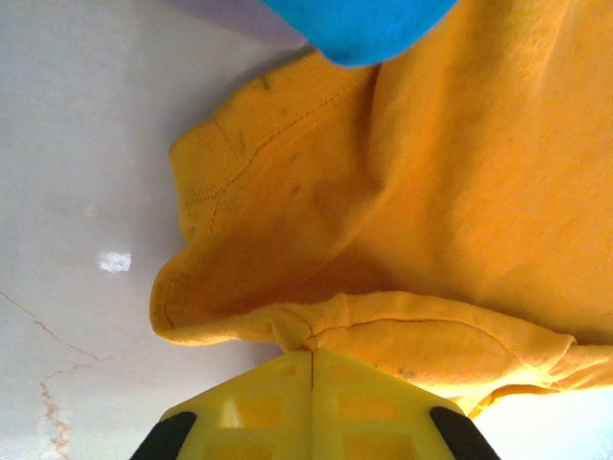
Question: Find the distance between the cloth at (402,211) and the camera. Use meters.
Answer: 0.155

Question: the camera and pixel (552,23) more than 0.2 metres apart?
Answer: no

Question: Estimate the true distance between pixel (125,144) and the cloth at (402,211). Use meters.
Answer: 0.106

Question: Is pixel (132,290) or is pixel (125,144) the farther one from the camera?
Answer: pixel (132,290)

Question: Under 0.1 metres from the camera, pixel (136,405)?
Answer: no

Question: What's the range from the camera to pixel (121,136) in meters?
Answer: 0.122

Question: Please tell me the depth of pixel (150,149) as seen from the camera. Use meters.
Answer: 0.127

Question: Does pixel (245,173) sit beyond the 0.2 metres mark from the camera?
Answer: no

